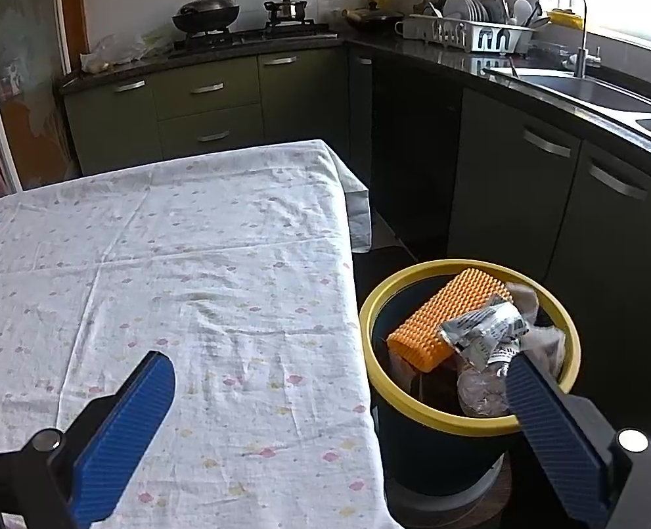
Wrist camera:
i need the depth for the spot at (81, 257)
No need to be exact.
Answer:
Roughly 44 centimetres from the viewpoint.
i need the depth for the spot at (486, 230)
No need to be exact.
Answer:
Roughly 97 centimetres from the viewpoint.
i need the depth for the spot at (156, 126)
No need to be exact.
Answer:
Roughly 155 centimetres from the viewpoint.
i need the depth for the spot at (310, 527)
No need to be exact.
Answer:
Roughly 20 centimetres from the viewpoint.
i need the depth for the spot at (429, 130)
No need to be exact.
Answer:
Roughly 113 centimetres from the viewpoint.
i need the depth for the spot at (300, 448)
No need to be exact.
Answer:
Roughly 25 centimetres from the viewpoint.
